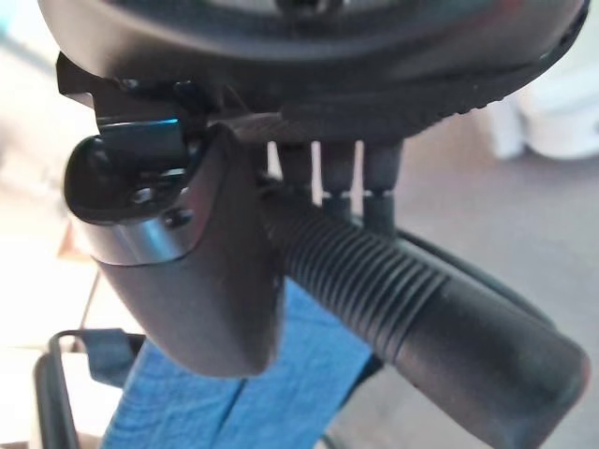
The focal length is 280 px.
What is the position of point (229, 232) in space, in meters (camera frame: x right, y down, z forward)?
(-0.016, 0.000, 0.067)

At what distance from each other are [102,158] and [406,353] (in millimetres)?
84

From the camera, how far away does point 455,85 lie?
5.5 cm

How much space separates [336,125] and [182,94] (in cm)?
3.5

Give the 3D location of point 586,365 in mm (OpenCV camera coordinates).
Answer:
(64, 29, 62)

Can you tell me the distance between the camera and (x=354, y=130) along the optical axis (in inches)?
2.93

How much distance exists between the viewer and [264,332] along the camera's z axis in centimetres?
8.4

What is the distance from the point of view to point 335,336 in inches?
6.89

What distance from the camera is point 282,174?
11.1 cm

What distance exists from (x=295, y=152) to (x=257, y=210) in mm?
39

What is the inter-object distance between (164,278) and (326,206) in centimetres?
6.8

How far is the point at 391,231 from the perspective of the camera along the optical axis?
10.5 cm

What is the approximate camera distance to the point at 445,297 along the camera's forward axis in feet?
0.24

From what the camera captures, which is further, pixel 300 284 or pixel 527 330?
pixel 300 284

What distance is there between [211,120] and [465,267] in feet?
0.29

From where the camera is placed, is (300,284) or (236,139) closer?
(236,139)

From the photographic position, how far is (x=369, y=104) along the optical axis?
60mm

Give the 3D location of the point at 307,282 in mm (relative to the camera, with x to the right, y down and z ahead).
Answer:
(3, 15, 88)

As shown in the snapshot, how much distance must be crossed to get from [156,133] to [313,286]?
5.7cm

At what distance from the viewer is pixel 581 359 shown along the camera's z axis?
0.06 metres

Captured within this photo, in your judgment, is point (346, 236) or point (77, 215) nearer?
point (77, 215)
